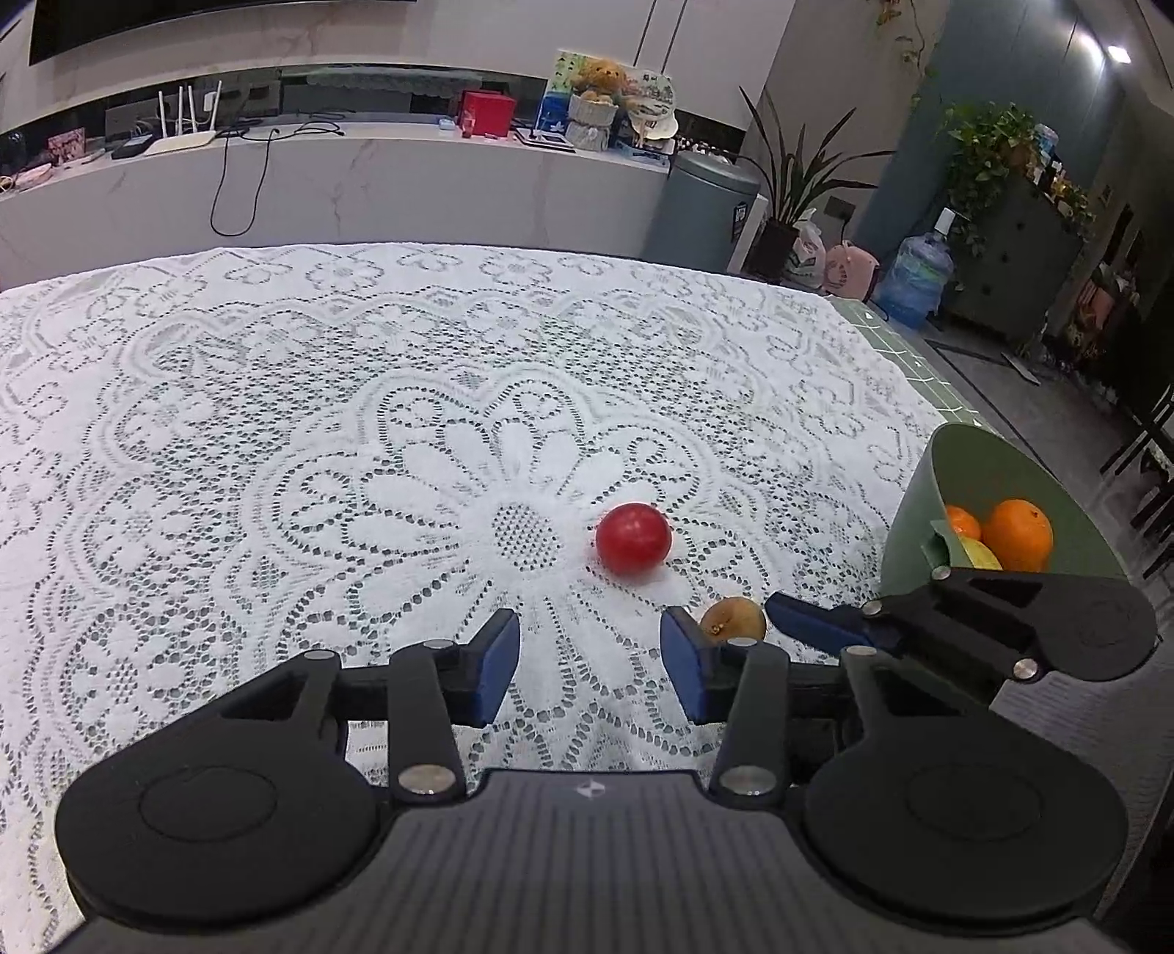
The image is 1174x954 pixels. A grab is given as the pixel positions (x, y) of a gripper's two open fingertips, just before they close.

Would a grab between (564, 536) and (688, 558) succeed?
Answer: Yes

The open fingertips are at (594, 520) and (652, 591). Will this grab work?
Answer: Yes

